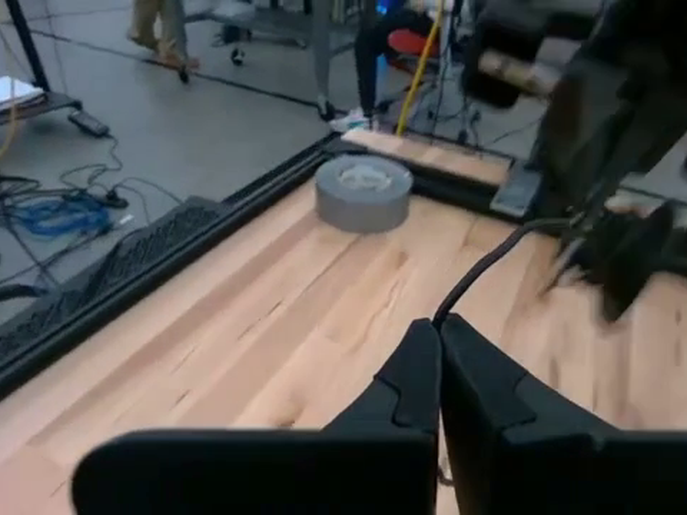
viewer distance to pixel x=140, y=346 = 0.47 metres
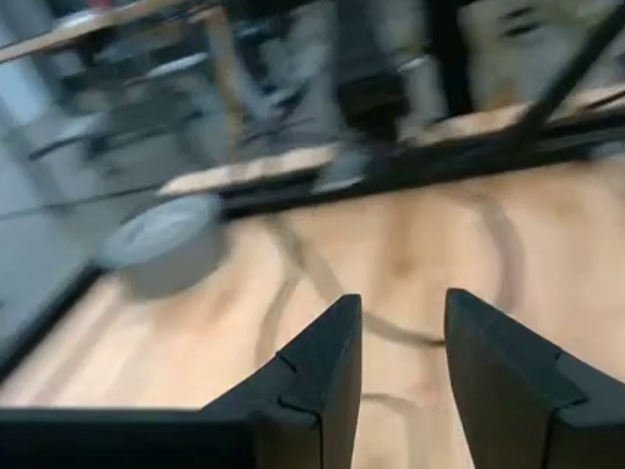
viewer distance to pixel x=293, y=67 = 2.22 metres
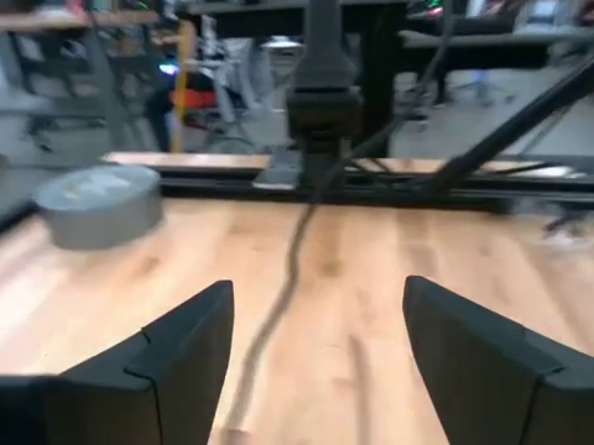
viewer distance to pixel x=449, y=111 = 3.91 metres
